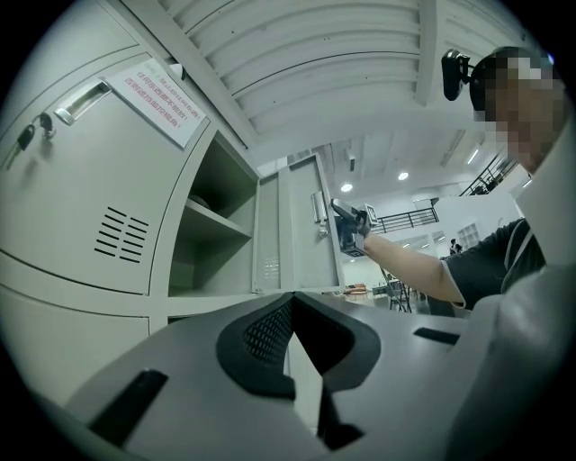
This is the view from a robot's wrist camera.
Please tell me the depth of the spot at column 384, row 229 as seen from the camera. Measure in centimeters. Answer in a sentence.
Answer: Judging by eye, the spot at column 384, row 229 is 568.0 centimeters from the camera.
closest to cam between the spot at column 191, row 149 and the spot at column 386, row 257? Answer in a sentence.
Answer: Checking the spot at column 191, row 149 against the spot at column 386, row 257, the one with less depth is the spot at column 191, row 149.
Which is farther away in this picture, the spot at column 368, row 197 or the spot at column 382, row 158? Answer in a sentence.
Answer: Comparing the spot at column 368, row 197 with the spot at column 382, row 158, the object at greater depth is the spot at column 368, row 197.
